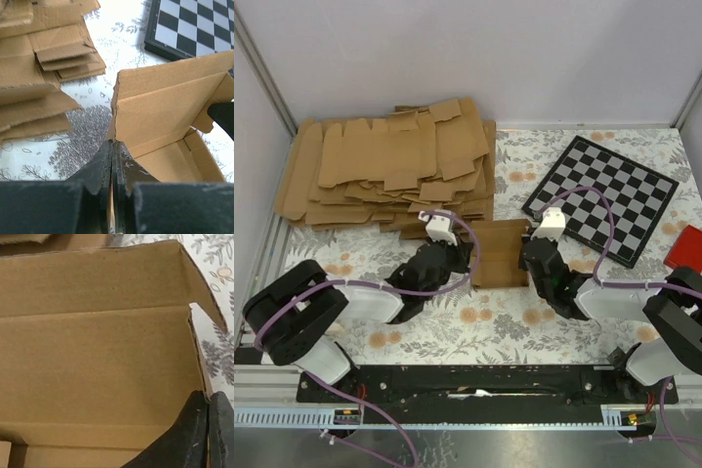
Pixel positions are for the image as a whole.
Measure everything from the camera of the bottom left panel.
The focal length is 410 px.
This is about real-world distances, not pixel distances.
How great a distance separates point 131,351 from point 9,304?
4.0 centimetres

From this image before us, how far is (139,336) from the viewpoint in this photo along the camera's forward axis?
131mm

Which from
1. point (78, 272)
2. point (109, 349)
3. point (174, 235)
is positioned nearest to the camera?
point (78, 272)

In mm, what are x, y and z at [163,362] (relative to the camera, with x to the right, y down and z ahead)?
(16, 4, 139)

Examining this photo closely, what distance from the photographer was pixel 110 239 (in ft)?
0.795

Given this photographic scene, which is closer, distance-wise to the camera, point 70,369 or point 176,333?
point 176,333

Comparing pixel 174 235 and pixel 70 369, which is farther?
pixel 174 235

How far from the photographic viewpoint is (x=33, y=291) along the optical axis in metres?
0.126

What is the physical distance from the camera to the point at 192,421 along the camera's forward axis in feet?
0.356

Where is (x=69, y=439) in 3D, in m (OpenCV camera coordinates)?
(-0.022, 0.042, 0.205)

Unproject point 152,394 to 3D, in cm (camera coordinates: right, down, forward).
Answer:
(1.4, 1.7, 15.7)

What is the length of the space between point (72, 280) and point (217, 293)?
5.11 inches

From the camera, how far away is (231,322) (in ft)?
0.721

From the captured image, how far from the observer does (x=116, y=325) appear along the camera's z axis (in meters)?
0.130

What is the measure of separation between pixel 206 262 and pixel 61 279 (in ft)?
0.457

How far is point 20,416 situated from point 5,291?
0.081 m

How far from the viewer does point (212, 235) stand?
241 millimetres

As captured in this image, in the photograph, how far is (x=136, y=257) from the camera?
106 mm

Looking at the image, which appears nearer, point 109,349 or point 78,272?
point 78,272

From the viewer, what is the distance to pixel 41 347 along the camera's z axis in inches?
5.84

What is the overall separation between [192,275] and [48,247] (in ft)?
0.526

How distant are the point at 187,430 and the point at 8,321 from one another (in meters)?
0.071

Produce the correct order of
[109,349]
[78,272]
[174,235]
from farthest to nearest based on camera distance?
[174,235]
[109,349]
[78,272]
